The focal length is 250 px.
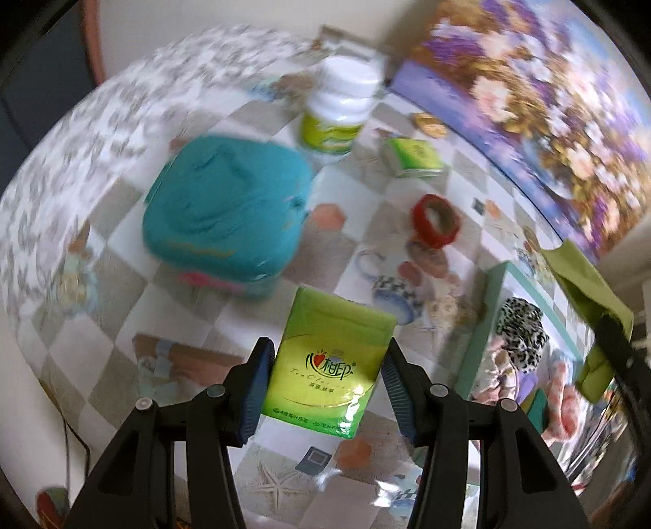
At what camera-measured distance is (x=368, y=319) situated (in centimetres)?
10.4

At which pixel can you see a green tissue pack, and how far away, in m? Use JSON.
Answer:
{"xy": [329, 362], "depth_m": 0.100}

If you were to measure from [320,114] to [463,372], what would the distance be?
0.848 ft

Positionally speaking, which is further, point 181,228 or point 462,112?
point 462,112

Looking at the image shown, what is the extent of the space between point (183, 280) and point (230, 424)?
0.141 meters

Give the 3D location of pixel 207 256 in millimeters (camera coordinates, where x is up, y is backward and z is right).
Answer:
(10, -98, -50)

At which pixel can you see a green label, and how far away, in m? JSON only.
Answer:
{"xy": [330, 135], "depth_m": 0.193}

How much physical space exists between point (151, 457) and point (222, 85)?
382 mm

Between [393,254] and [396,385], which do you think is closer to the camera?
[396,385]

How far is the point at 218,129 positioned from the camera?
21.8cm

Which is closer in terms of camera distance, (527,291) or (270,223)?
(270,223)

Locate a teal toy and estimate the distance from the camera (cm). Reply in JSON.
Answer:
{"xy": [227, 210], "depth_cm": 10.3}

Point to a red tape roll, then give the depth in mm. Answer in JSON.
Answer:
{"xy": [435, 219], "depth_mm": 245}

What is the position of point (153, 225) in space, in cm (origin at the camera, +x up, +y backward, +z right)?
(2.5, -9.3, -7.8)

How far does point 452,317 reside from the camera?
0.216 meters

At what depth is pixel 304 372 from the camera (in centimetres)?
9.9

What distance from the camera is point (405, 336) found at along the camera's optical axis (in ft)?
0.654

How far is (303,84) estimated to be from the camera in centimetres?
27.2

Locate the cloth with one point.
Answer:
(586, 292)

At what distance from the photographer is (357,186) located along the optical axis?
0.233 m

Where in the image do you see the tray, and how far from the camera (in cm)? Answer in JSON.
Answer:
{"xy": [488, 309], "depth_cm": 20.7}

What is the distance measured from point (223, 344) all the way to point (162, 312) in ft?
0.179

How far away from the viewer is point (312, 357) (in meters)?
0.100
